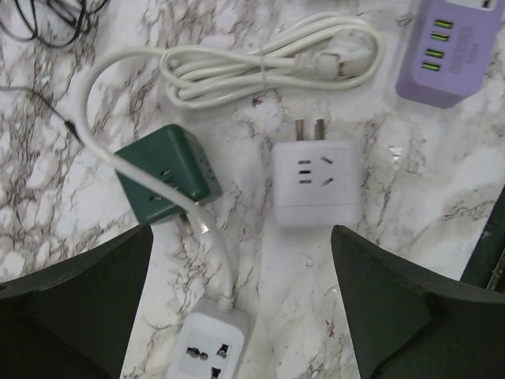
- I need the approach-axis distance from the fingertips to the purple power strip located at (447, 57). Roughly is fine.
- 13 centimetres or so.
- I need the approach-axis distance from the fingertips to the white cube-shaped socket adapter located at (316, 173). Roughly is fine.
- 6 centimetres or so.
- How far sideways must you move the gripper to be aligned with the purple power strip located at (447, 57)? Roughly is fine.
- Around 14 centimetres to the right.
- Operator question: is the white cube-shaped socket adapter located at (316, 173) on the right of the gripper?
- yes
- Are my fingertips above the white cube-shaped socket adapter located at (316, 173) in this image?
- No.
